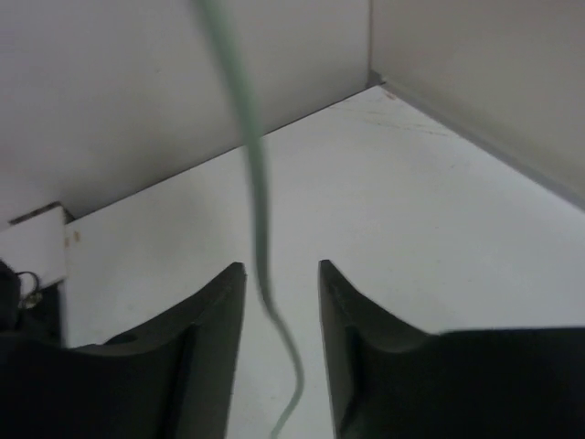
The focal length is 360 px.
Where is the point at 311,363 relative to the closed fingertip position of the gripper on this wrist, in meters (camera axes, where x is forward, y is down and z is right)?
(0.265, 0.143, 0.025)

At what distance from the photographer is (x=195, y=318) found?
8.7cm

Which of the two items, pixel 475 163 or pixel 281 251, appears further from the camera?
pixel 475 163

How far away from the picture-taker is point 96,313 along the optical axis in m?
0.509

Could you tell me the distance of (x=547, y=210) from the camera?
19.64 inches

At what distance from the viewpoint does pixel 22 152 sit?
616 millimetres

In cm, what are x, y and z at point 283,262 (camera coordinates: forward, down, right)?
(51.6, 5.7, -1.5)

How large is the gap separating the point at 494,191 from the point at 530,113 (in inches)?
5.25

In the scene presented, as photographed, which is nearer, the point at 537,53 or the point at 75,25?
the point at 537,53

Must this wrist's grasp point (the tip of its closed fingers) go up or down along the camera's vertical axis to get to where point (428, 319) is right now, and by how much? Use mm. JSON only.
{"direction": "down", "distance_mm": 96}

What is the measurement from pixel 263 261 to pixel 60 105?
0.439m

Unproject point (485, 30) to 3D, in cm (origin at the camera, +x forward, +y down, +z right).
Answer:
(54.7, -29.3, 29.3)

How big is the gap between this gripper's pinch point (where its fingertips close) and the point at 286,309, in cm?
33.0

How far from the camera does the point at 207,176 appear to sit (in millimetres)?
671

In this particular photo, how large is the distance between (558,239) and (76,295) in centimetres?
68.1

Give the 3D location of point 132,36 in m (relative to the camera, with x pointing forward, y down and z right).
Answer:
(0.586, -0.305, -0.266)

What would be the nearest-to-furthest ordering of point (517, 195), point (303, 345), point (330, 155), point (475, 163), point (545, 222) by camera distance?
1. point (303, 345)
2. point (545, 222)
3. point (517, 195)
4. point (475, 163)
5. point (330, 155)

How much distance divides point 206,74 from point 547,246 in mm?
627

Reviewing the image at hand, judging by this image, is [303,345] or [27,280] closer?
[303,345]

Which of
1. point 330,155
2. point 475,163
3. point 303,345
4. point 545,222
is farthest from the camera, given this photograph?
point 330,155

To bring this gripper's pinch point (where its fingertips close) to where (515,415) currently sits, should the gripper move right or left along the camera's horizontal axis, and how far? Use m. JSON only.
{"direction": "right", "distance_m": 0.023}

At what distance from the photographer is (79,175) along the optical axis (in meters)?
0.688

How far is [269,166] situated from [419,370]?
635mm

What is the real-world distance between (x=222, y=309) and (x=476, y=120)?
675 millimetres

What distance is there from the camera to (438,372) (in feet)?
0.116

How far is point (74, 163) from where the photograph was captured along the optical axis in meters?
0.671

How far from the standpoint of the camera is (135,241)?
0.590 m
